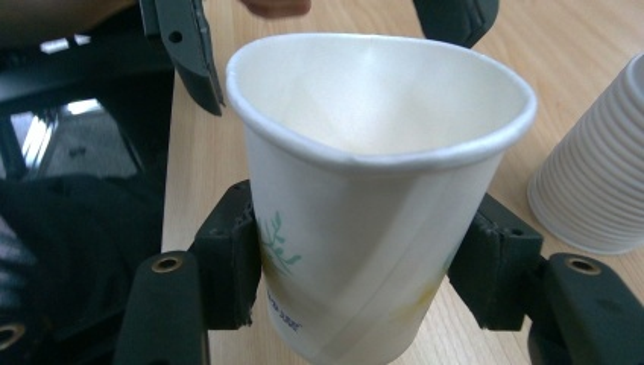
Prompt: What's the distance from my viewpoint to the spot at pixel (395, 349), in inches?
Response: 3.3 inches

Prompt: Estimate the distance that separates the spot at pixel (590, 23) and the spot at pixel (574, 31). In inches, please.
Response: 1.0 inches

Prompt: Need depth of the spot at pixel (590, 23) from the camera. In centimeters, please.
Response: 35.0 centimeters

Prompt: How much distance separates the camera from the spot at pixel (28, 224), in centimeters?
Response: 25.4 centimeters

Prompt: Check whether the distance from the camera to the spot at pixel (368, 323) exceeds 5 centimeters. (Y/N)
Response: Y

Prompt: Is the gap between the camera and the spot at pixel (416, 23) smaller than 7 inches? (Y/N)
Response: N

